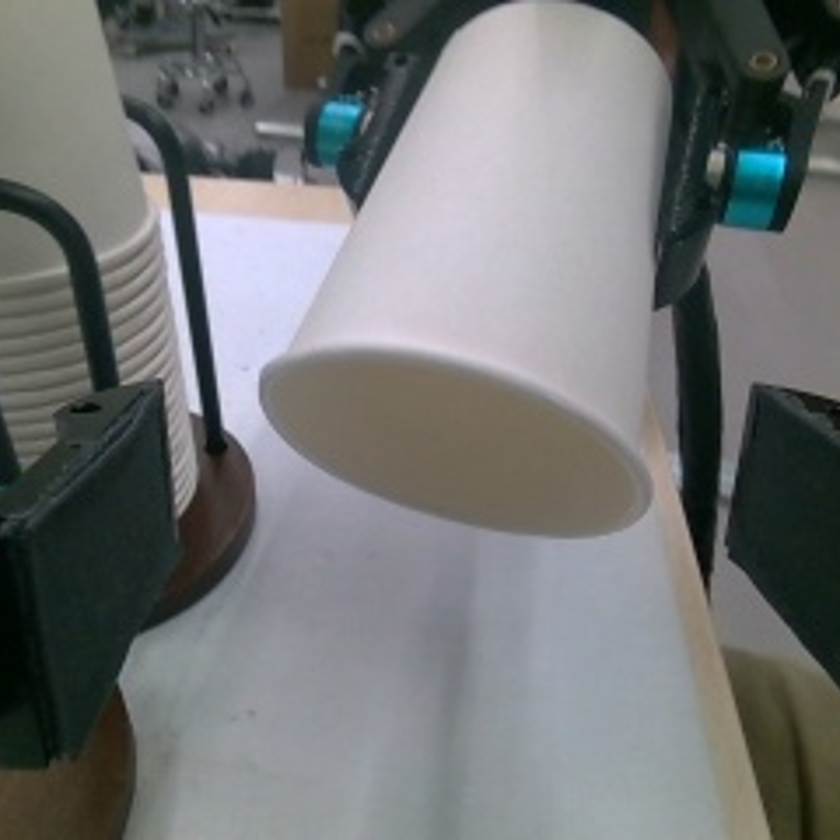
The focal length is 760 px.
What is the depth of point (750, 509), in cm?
10.2
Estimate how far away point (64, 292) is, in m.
0.179
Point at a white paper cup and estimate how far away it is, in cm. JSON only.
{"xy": [453, 386], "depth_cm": 11.1}
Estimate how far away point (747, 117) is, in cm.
14.6
